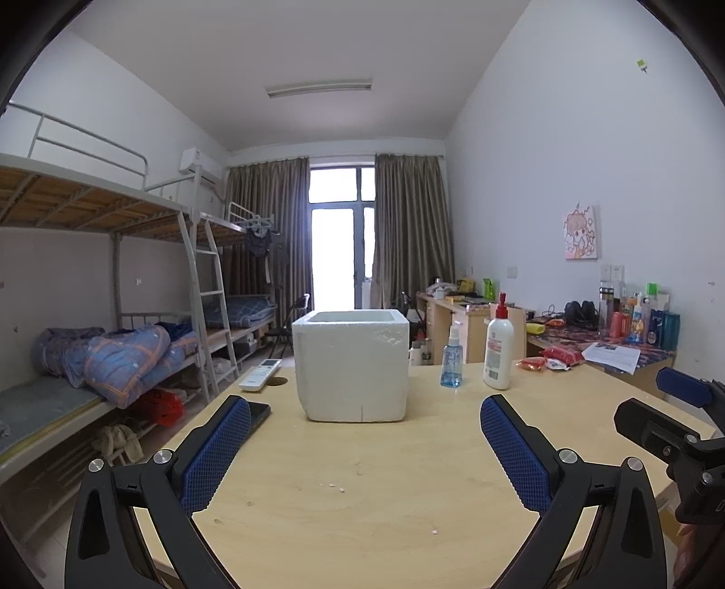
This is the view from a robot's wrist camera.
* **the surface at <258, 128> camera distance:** 3.0 m
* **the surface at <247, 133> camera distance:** 3.1 m
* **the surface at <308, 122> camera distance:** 3.0 m
